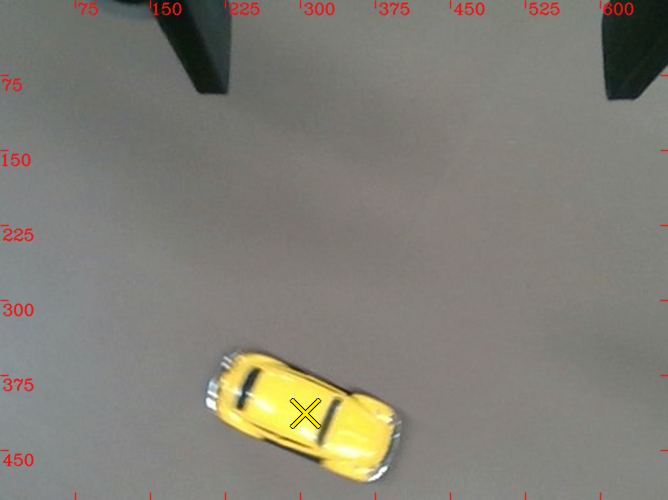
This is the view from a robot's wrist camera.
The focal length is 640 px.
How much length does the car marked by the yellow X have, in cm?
11.0
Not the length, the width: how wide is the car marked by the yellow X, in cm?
4.2
